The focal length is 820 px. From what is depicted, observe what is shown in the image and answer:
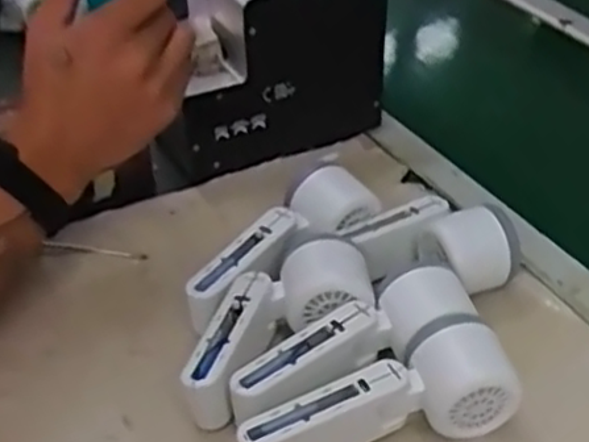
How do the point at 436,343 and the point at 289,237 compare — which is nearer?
the point at 436,343

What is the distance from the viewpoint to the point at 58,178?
1.791ft

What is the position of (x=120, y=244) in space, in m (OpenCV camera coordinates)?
(-0.125, 0.017, 0.610)

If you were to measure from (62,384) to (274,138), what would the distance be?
27.1 cm

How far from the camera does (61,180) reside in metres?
0.549

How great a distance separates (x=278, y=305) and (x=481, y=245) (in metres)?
0.143

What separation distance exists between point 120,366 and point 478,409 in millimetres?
225

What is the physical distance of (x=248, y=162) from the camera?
2.244ft

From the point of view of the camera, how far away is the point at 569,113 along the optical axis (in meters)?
1.963

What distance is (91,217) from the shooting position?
0.620 metres

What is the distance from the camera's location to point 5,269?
0.523 meters

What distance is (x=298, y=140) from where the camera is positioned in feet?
2.272

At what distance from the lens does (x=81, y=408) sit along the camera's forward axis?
1.608 feet

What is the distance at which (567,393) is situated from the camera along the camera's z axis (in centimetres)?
49.2

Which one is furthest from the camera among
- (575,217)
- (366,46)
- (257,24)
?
(575,217)

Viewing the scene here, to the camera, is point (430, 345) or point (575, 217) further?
point (575, 217)

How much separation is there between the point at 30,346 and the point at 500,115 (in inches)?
67.17

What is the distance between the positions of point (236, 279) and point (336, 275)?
0.064 meters

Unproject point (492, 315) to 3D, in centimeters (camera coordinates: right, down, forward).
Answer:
(13.4, 6.4, 54.7)

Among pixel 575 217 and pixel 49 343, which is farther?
pixel 575 217

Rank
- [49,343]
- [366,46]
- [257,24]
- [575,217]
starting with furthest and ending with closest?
[575,217], [366,46], [257,24], [49,343]

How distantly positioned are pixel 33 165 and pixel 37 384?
136 mm

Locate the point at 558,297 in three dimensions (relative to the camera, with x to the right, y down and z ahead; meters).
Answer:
(0.186, 0.054, 0.566)
